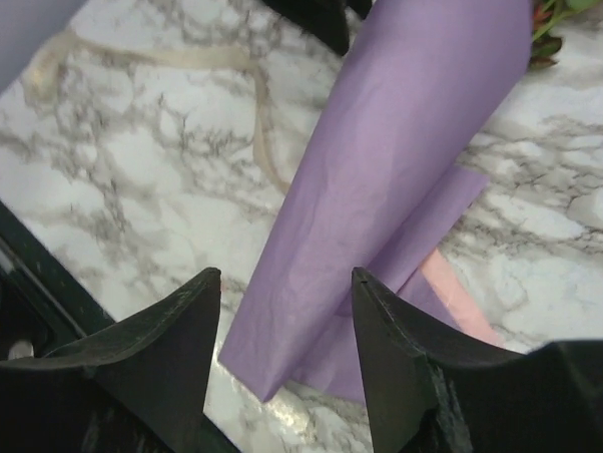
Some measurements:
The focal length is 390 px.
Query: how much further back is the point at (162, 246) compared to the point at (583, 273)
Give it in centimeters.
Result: approximately 10.3 centimetres
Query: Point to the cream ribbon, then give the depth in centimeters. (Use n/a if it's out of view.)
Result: (177, 57), 48.6 centimetres
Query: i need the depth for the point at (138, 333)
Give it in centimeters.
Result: approximately 8.6 centimetres
